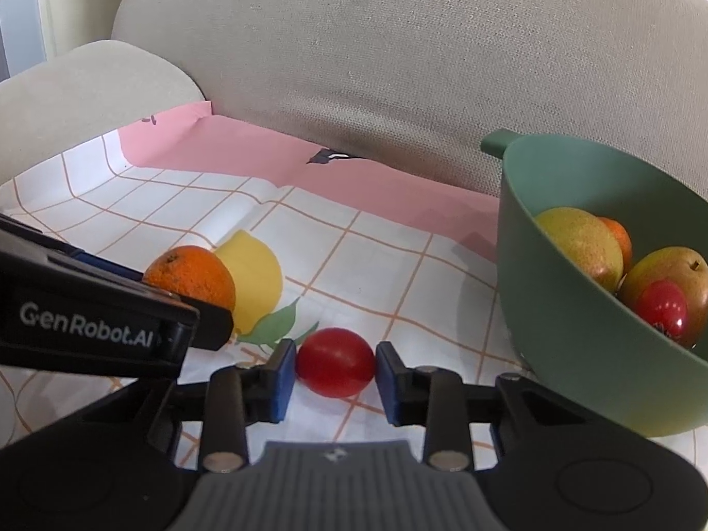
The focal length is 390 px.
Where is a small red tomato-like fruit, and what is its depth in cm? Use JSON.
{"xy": [335, 362], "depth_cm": 12.9}
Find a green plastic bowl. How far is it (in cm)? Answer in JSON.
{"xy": [580, 356], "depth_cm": 11.8}
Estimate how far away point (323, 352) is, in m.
0.131
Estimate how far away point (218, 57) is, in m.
0.381
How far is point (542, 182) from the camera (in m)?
0.209
